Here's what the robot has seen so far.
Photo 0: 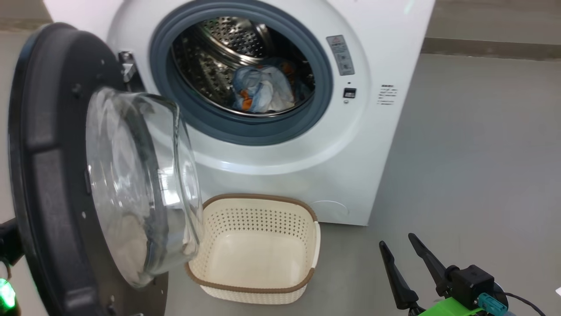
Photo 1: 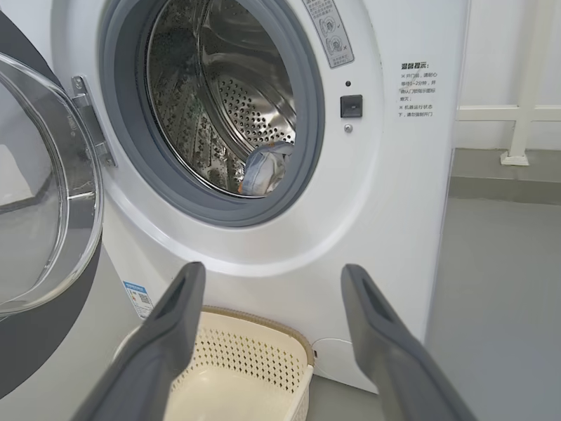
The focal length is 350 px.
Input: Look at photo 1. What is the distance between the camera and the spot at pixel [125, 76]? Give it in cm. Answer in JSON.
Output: {"value_cm": 47.5}
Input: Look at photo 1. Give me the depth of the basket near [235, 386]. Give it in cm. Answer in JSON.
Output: {"value_cm": 60.0}
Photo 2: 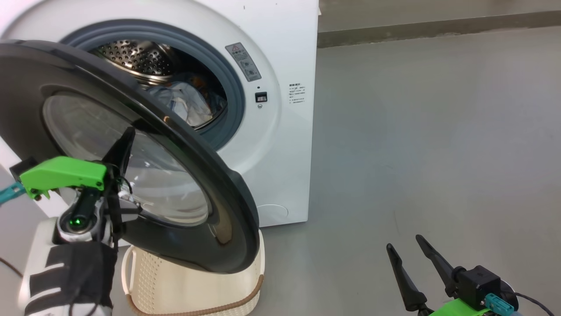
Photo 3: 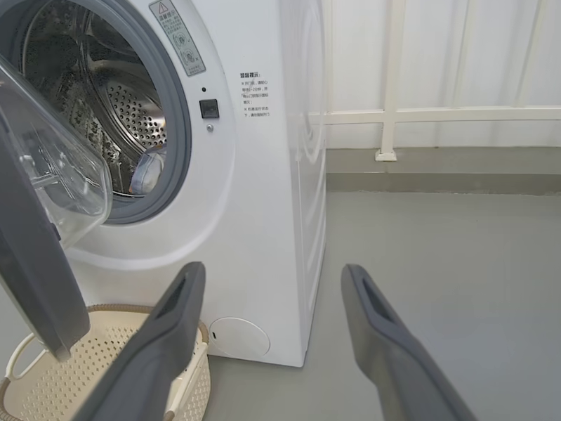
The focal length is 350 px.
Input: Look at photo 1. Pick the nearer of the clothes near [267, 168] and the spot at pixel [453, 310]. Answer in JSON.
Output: {"value": "clothes near [267, 168]"}
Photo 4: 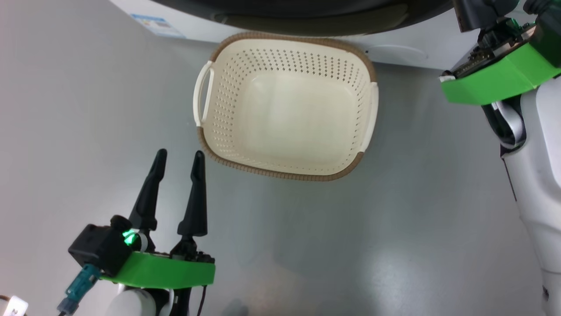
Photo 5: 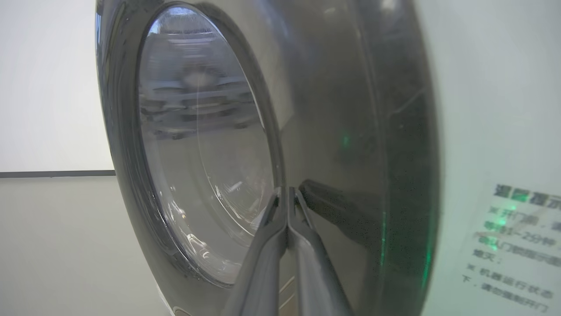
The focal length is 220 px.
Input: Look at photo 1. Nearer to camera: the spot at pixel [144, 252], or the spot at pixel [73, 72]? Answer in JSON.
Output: {"value": "spot at pixel [73, 72]"}
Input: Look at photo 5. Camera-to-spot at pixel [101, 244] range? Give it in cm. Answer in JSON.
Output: {"value_cm": 74.5}
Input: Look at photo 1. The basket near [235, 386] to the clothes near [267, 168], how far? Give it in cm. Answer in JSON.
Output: {"value_cm": 39.1}
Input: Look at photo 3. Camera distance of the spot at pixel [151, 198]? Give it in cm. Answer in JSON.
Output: {"value_cm": 49.3}
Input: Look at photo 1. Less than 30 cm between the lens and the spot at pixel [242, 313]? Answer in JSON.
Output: {"value": false}
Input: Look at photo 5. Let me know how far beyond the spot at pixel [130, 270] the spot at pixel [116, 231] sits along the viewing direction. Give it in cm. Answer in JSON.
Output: {"value_cm": 13.7}
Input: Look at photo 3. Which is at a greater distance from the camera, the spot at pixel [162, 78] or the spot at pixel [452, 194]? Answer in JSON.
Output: {"value": "spot at pixel [452, 194]"}
